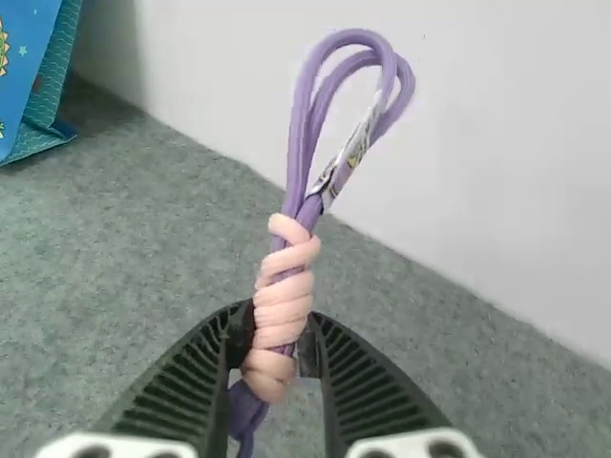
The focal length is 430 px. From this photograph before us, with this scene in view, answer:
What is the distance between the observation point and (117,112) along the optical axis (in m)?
0.432

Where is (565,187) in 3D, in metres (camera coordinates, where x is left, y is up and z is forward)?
(-0.171, 0.029, 0.294)

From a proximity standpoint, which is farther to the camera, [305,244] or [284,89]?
[284,89]

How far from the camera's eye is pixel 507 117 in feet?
0.925

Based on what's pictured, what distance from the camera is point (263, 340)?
0.116m

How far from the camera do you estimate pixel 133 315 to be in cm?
31.3

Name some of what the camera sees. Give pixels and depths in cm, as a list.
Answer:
- pink wrap (282, 305): 11.2 cm

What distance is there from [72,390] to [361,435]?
26.5cm

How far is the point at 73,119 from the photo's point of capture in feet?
1.361

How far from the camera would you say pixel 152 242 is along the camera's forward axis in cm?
35.1

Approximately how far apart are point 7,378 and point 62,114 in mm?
255

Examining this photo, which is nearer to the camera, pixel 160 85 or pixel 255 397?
pixel 255 397

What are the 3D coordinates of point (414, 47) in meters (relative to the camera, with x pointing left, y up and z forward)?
(-0.065, 0.118, 0.280)

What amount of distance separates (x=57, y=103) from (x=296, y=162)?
0.373 m

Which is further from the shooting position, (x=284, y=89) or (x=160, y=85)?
(x=160, y=85)

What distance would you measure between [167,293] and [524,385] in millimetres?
285

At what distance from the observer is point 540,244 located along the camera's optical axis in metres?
0.334

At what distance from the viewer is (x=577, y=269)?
1.091 feet
